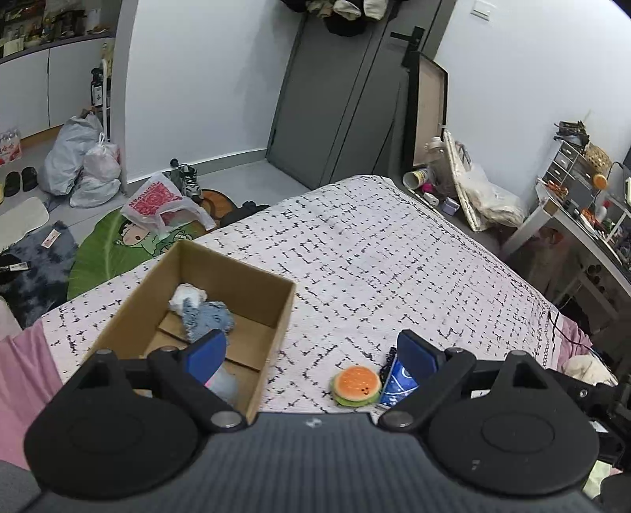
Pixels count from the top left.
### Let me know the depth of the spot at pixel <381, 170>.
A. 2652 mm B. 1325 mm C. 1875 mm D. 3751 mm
B.

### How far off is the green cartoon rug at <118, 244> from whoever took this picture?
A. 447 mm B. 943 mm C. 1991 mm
B.

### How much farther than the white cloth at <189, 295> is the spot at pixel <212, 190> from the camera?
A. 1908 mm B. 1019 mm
B.

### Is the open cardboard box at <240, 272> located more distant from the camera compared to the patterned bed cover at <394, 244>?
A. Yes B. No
B.

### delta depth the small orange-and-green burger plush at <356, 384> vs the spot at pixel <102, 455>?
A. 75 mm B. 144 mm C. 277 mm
C.

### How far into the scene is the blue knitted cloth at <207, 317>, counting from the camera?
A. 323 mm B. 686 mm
A.

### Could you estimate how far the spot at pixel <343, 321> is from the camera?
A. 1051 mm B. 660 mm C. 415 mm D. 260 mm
C.

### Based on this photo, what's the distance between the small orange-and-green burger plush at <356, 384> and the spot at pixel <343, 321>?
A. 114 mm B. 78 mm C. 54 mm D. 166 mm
A.

